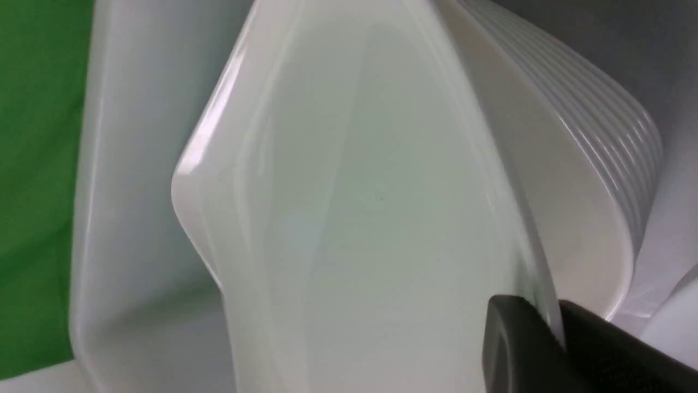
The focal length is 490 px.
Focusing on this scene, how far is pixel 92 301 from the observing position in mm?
384

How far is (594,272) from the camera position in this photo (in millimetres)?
169

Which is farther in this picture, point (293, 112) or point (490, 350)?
point (293, 112)

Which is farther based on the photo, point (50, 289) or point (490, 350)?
point (50, 289)

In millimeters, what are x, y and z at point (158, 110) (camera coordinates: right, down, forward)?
(-128, -62, 331)

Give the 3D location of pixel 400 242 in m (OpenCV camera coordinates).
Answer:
(0.025, 0.020, 0.251)

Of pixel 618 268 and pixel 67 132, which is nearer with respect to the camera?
pixel 618 268

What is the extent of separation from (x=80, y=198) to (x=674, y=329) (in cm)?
35.7

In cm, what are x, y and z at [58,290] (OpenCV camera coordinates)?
(-23.8, 7.1, 40.4)

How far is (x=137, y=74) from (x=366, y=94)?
0.15 metres

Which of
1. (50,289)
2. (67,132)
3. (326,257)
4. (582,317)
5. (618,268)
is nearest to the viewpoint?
(582,317)

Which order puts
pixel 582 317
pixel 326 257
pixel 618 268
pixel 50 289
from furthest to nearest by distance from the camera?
pixel 50 289 > pixel 326 257 > pixel 618 268 > pixel 582 317

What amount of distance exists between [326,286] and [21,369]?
31.0 cm

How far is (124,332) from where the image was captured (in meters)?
0.40

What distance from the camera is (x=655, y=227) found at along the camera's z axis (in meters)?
0.23

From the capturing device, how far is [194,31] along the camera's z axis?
317mm

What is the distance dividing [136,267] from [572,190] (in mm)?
334

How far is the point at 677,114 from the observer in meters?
0.22

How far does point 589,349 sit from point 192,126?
314 millimetres

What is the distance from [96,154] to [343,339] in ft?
0.65

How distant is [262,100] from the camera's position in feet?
1.02

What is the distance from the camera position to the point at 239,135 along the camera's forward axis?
0.33 m

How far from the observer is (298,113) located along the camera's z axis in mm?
294
